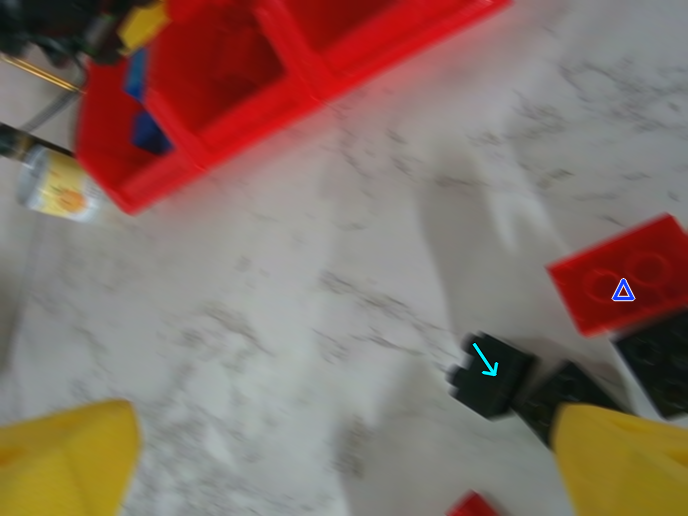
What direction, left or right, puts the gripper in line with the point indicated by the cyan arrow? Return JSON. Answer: {"result": "right"}
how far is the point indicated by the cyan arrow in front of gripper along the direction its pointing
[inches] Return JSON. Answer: {"result_in": 2.8}
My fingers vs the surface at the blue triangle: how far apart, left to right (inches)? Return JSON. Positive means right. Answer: {"right_in": 4.3}
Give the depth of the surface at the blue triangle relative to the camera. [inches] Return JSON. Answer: {"result_in": 6.4}
